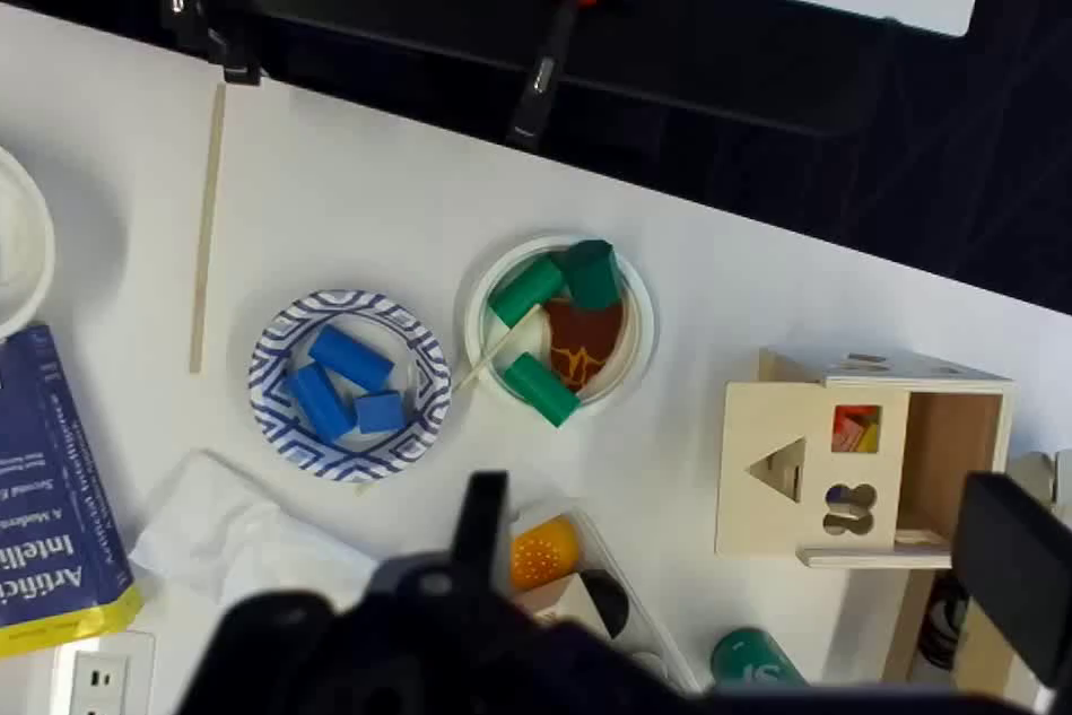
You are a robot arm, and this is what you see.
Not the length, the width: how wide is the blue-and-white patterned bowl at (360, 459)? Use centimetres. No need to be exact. about 15 centimetres
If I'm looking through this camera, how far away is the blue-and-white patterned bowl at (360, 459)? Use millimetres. about 658 millimetres
